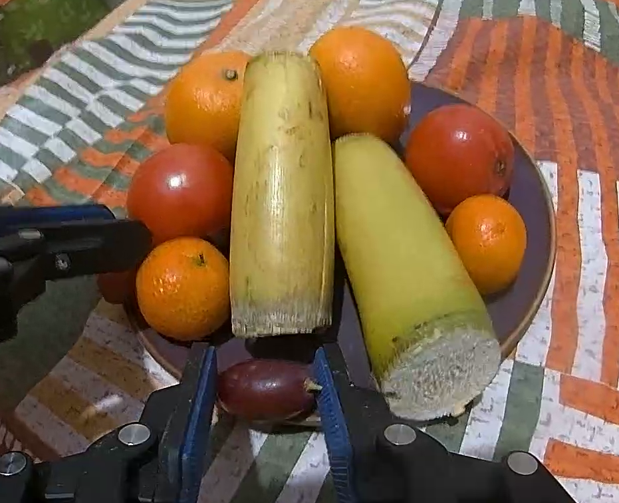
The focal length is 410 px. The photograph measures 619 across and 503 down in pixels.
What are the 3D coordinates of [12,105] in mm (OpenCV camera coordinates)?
(-246, -127, 265)

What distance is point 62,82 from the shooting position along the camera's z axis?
0.287m

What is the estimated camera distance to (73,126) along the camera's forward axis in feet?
0.829

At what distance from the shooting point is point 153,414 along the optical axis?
81mm

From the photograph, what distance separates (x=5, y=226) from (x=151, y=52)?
28.0 centimetres

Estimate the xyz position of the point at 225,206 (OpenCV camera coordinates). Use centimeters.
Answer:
(-3.2, -1.7, 15.3)

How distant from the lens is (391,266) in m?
0.114

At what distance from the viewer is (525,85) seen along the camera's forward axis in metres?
0.227

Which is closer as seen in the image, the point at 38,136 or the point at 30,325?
the point at 30,325

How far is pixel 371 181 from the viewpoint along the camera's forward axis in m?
0.143

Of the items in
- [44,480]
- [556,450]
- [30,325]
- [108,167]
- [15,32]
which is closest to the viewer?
[44,480]

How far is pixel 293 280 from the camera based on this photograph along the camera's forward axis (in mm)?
122

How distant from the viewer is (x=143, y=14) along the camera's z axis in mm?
357

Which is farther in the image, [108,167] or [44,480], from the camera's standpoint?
[108,167]

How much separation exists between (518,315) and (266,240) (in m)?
0.087

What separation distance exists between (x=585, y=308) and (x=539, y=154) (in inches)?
3.42

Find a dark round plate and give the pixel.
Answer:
[532,229]

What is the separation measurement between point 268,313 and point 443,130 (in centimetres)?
9.7
